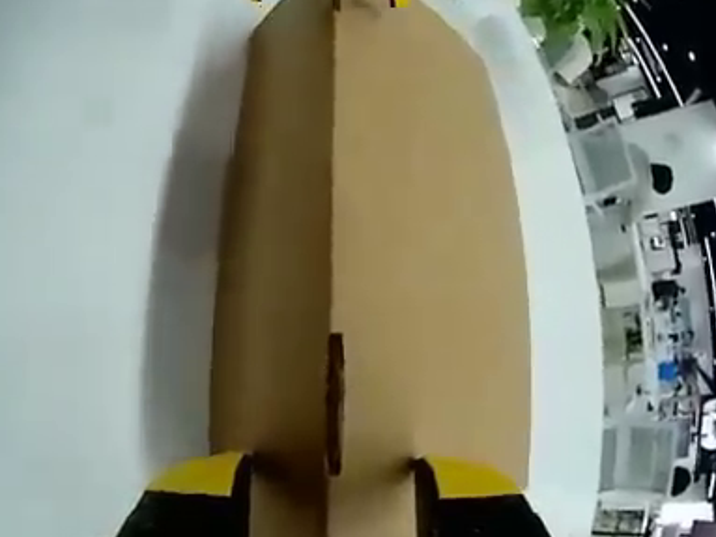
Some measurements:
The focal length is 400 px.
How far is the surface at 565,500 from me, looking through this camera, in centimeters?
It's 52.0 cm away.

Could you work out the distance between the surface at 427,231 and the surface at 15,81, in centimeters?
~20.2 cm

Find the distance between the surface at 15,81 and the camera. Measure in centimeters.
Around 11.7 cm.

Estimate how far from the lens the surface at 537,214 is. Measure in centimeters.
Maybe 54.6 cm.

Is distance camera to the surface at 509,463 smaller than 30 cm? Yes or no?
Yes

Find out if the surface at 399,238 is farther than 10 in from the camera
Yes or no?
No

